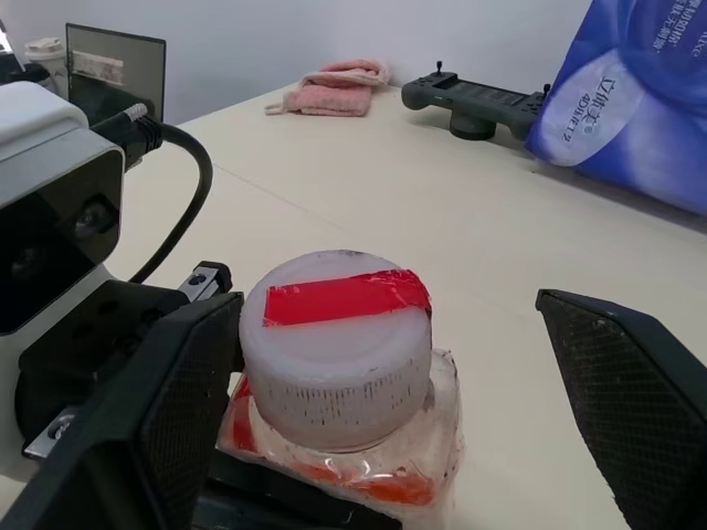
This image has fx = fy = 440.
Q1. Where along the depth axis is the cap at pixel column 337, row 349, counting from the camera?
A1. Around 88 mm

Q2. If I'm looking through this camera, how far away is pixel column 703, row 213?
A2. Around 409 mm

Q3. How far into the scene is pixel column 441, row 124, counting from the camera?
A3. Around 645 mm

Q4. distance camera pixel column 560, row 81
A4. Around 467 mm

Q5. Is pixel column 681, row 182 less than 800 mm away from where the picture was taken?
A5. Yes

